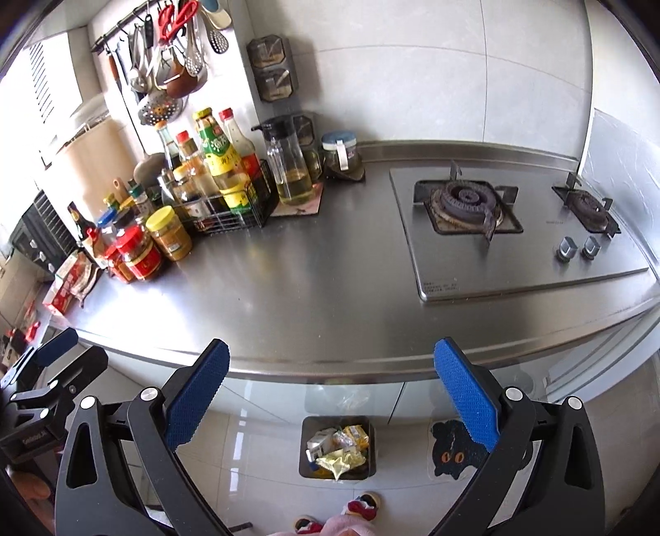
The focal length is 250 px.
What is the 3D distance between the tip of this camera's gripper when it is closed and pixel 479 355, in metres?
0.241

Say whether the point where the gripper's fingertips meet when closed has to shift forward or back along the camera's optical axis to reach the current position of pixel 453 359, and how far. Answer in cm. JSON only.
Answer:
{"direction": "back", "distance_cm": 3.9}

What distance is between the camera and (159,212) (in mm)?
453

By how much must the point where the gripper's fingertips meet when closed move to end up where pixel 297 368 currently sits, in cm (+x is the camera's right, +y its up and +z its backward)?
(-4.1, -8.5, -17.0)

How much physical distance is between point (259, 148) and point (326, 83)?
0.811 ft

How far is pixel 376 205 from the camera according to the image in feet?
1.666

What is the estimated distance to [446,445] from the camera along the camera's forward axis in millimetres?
760

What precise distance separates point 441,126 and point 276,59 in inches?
18.30

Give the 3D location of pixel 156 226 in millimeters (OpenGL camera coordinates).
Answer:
(-352, 91, -425)

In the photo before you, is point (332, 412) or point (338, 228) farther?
point (332, 412)

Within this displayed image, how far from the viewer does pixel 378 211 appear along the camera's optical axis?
49.0cm

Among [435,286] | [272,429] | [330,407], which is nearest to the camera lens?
[435,286]

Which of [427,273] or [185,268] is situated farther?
[185,268]

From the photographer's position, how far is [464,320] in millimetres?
303

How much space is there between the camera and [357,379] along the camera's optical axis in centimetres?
29.0

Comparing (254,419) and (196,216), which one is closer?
(196,216)

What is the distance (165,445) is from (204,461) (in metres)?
1.266

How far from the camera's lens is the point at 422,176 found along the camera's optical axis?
0.549 metres

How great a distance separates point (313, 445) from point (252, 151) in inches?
30.38

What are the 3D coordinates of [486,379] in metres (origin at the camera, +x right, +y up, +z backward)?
(0.056, -0.039, -0.072)

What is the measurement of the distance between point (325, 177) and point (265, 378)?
506 millimetres

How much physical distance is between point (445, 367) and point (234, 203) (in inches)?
19.07

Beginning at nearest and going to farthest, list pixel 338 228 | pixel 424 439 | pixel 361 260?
1. pixel 361 260
2. pixel 338 228
3. pixel 424 439

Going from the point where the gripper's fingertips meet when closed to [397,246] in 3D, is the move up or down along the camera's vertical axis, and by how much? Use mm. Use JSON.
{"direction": "up", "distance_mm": 77}

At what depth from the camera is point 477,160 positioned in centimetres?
60.5

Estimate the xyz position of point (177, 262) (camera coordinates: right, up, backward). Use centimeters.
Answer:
(-33.9, 1.9, -49.4)

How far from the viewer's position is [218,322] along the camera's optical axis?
14.40 inches
